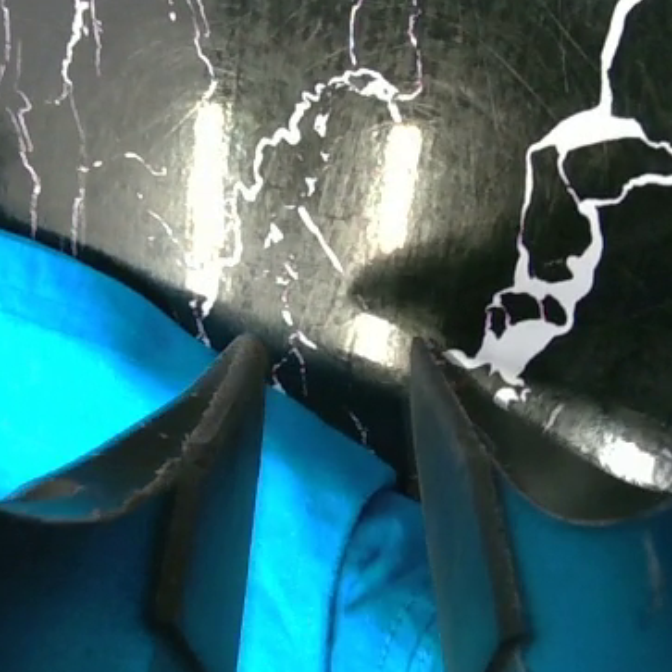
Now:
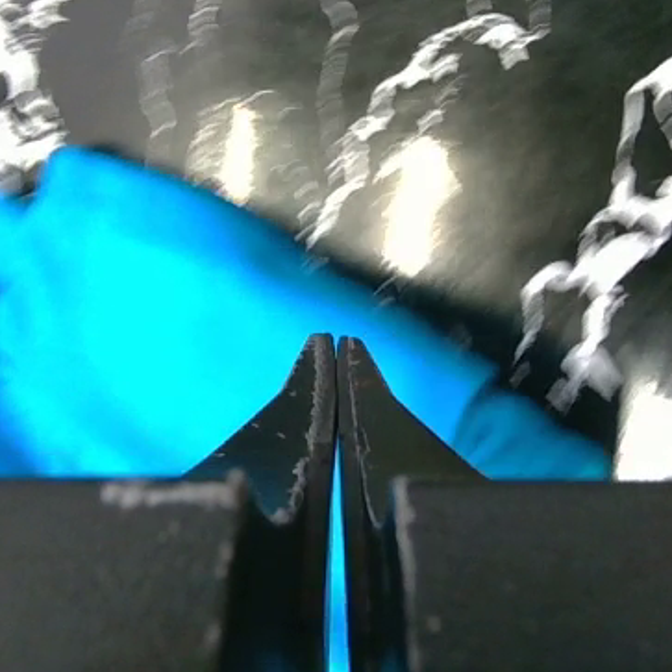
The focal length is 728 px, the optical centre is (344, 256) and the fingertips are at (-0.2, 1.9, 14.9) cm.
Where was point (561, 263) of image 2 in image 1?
[461, 351]
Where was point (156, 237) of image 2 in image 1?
[35, 311]
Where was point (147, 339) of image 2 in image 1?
[30, 427]
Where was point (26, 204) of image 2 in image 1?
out of view
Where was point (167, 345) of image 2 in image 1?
[50, 435]
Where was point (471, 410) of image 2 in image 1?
[358, 525]
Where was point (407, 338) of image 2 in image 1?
[291, 432]
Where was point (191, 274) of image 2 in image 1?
[74, 353]
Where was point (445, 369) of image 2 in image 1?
[331, 471]
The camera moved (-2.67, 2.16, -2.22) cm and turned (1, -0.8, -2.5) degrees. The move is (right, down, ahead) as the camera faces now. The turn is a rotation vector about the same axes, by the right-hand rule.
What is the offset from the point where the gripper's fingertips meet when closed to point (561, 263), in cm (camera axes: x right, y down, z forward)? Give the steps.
Same point in image 1: (461, 351)
Lens distortion: small
Without the rotation = (461, 351) rotated by (-1, 0.8, 2.5) degrees = (467, 369)
Parallax in y = 369 - 263 = 106 px
Pixels from centre = 369 - 256 = 113 px
Depth = (focal length * move down - pixels from centre * move ahead) / parallax = (728 * 2.16 - 113 * (-2.22)) / 106 = (1572.48 - (-250.86)) / 106 = 1823.34 / 106 = 17.2 cm
Right of the camera = (x - centre x) * depth / focal length = (561 - 344) * 17.2 / 728 = 5.1 cm
Down from the camera = (y - centre y) * depth / focal length = (263 - 256) * 17.2 / 728 = 0.2 cm
Offset = (right, down, depth) - fingertips = (5.1, 0.2, 17.2) - (-0.2, 1.9, 14.9) = (5.3, -1.7, 2.3) cm
Between the fingers? no
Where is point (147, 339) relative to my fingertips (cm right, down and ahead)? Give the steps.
Same point in image 1: (30, 427)
Lens distortion: small
Without the rotation = (30, 427) rotated by (-1, 0.8, 2.5) degrees = (33, 426)
Parallax in x = 33 - 147 = -114 px
Pixels from centre = 33 - 344 = -311 px
Depth = (focal length * move right - pixels from centre * move ahead) / parallax = (728 * (-2.67) - (-311) * (-2.22)) / (-114) = (-1943.76 - 690.42) / (-114) = -2634.18 / (-114) = 23.1 cm
Right of the camera = (x - centre x) * depth / focal length = (147 - 344) * 23.1 / 728 = -6.3 cm
Down from the camera = (y - centre y) * depth / focal length = (339 - 256) * 23.1 / 728 = 2.6 cm
Offset = (right, down, depth) - fingertips = (-6.3, 2.6, 23.1) - (-0.2, 1.9, 14.9) = (-6.1, 0.7, 8.2) cm
Between the fingers? no
